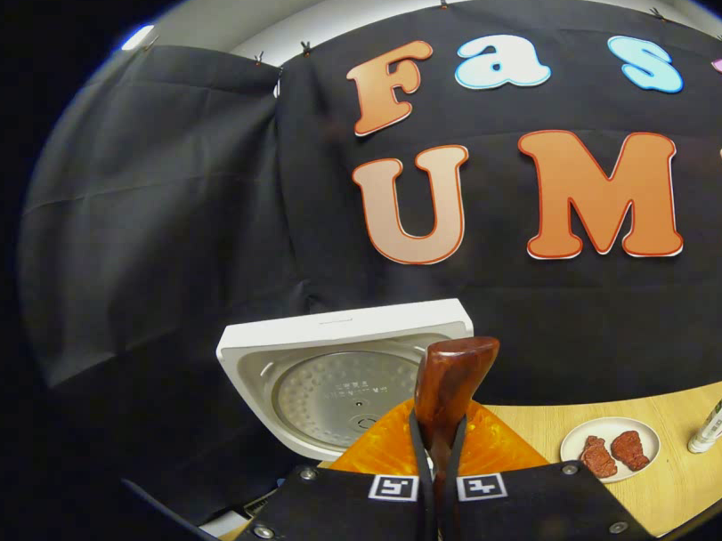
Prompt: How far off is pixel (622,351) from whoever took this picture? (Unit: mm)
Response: 419

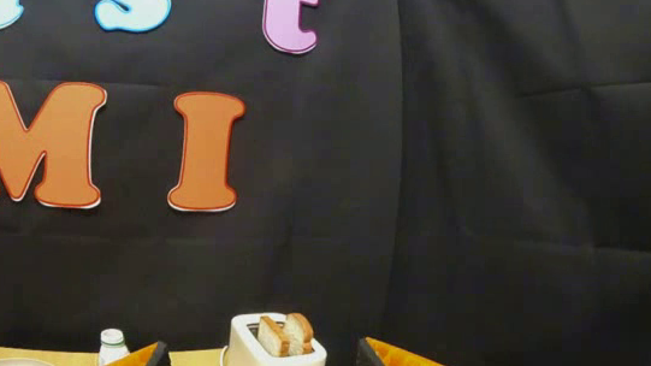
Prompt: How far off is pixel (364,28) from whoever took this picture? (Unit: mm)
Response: 1011

